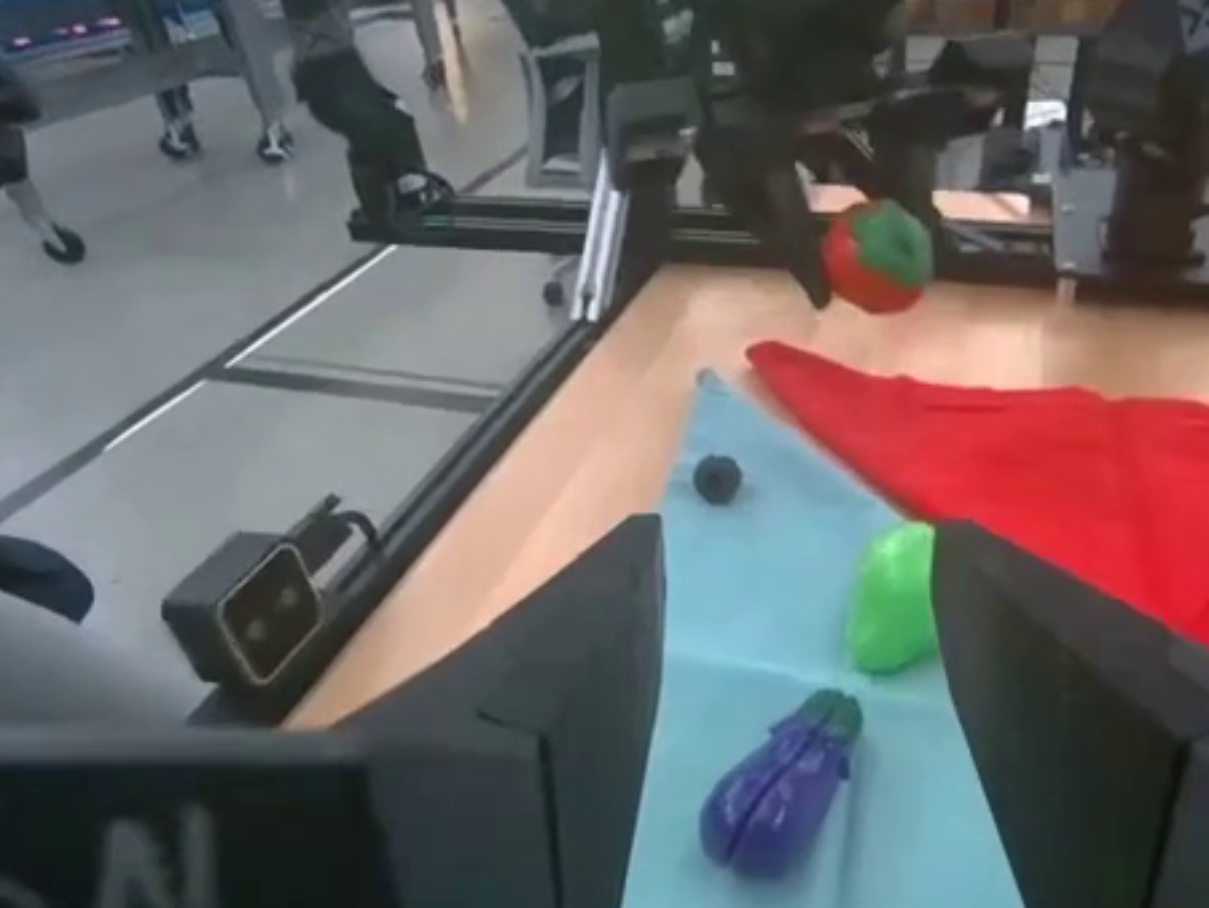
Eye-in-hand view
the small dark ball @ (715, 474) is the destination; in depth from the camera, the purple eggplant goes farther
Vertical direction in the photo, the purple eggplant to the small dark ball: up.
